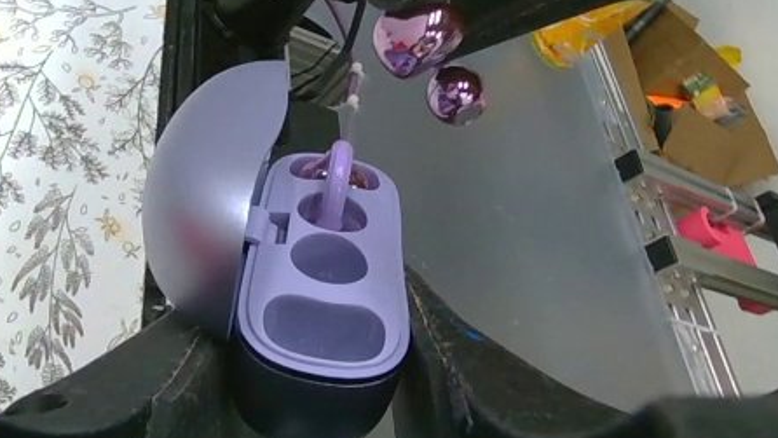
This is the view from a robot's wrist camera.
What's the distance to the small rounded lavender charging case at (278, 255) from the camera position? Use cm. 11.2 cm
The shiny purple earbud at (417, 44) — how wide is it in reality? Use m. 0.011 m
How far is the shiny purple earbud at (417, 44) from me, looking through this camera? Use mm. 130 mm
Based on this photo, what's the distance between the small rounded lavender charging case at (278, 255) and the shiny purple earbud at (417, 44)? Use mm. 49 mm
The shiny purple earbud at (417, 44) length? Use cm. 1.6 cm
